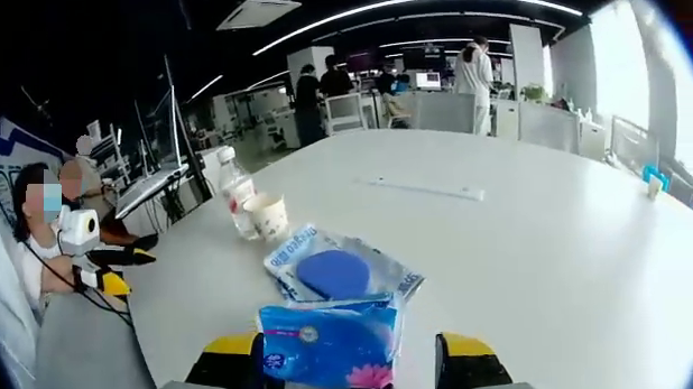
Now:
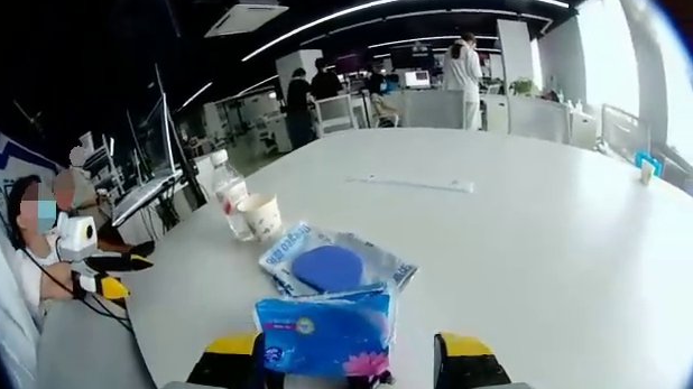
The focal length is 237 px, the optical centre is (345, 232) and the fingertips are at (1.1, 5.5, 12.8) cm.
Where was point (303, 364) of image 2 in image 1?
[305, 373]
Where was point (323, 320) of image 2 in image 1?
[328, 329]
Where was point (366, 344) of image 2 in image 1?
[370, 356]
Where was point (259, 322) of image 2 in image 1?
[261, 326]
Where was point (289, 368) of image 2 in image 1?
[291, 376]
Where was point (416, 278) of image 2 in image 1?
[423, 288]
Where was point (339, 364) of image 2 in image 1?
[342, 376]
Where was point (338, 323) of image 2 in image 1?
[342, 333]
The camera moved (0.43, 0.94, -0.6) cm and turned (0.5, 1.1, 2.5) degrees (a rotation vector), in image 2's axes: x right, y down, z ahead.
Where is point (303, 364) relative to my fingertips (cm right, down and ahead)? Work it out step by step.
In image 1: (305, 373)
Lens distortion: too large to triangulate
Depth by eye: about 17.4 cm
Right of the camera: about -3.5 cm
Down from the camera: about 11.2 cm
From the fingertips = (right, down, depth) - fingertips = (-3.5, 11.2, 17.4) - (1.1, 5.5, 12.8) = (-4.6, 5.7, 4.6) cm
Is that point where the fingertips would close? no
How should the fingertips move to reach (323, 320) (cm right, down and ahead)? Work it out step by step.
In image 1: (328, 329)
Lens distortion: too large to triangulate
Depth by eye: about 20.1 cm
Right of the camera: about -1.9 cm
Down from the camera: about 7.9 cm
From the fingertips = (right, down, depth) - fingertips = (-1.9, 7.9, 20.1) - (1.1, 5.5, 12.8) = (-3.0, 2.4, 7.3) cm
Is that point where the fingertips would close? no
